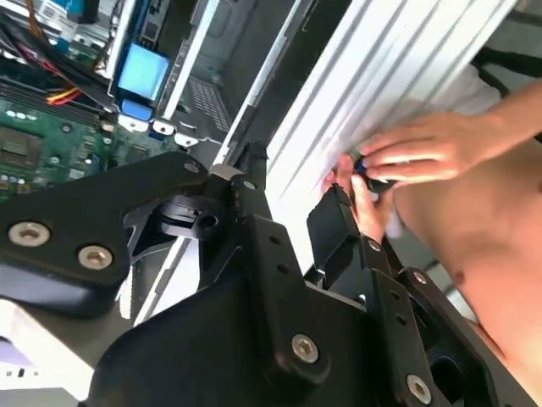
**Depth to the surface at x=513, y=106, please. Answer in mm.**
That's 474mm.

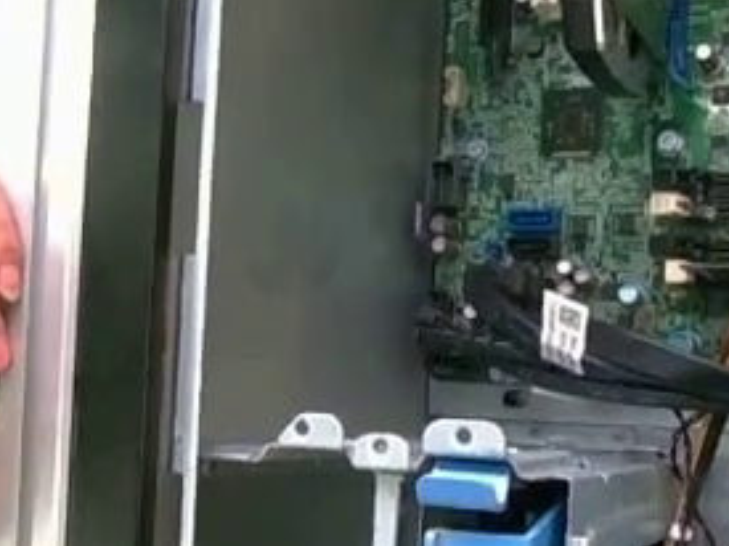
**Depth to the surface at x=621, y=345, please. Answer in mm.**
That's 256mm.

